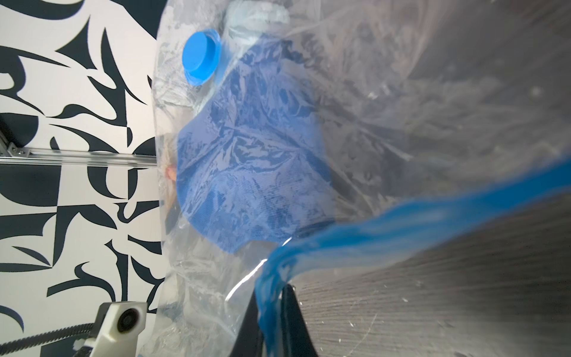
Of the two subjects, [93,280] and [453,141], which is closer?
[453,141]

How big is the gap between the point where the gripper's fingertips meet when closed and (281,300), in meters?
0.013

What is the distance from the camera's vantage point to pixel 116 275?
1.948ft

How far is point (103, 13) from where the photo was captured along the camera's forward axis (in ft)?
1.245

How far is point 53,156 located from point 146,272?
435 mm

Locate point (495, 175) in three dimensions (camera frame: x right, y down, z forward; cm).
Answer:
(9.3, -0.2, 8.4)

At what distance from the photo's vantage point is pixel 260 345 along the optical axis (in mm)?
68

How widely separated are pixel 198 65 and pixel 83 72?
1.623 feet

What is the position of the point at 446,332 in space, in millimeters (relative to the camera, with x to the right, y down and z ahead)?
(85, 70, 98)

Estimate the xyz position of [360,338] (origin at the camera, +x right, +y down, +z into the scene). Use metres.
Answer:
(0.058, 0.100, 0.135)

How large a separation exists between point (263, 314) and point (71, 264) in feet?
2.465

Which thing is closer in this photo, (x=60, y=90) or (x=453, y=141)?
(x=453, y=141)

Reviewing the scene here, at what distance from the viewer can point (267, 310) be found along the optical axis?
0.257 feet

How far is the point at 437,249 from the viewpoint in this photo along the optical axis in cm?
10.0

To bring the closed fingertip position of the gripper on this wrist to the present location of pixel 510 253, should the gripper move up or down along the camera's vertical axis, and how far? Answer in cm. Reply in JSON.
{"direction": "up", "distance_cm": 2.3}

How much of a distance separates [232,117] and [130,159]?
0.744 m

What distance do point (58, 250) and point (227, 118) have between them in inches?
28.14

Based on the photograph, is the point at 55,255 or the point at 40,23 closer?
the point at 40,23

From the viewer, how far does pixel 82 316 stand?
20.67 inches

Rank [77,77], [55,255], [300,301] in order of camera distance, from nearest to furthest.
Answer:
1. [300,301]
2. [77,77]
3. [55,255]

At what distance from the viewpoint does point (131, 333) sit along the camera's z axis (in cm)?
20.9

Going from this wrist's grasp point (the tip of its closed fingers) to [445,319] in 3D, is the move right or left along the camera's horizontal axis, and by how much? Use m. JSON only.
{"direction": "right", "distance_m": 0.084}

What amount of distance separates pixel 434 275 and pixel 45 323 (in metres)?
0.801

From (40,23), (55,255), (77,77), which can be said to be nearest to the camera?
(40,23)

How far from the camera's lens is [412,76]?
105 mm

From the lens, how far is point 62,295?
520 millimetres

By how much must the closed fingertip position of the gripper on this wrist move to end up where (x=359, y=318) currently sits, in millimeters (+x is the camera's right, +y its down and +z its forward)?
(57, 37, 40)
